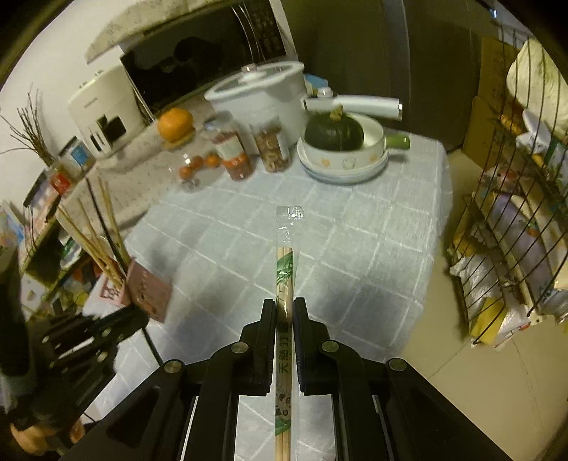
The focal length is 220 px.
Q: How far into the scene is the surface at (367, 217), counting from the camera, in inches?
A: 12.6
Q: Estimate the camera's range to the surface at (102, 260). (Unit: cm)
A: 25.6
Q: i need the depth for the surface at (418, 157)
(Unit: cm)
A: 35.9
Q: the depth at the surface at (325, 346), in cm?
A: 8.0
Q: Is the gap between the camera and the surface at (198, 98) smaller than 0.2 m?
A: no
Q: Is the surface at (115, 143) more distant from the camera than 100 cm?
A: no
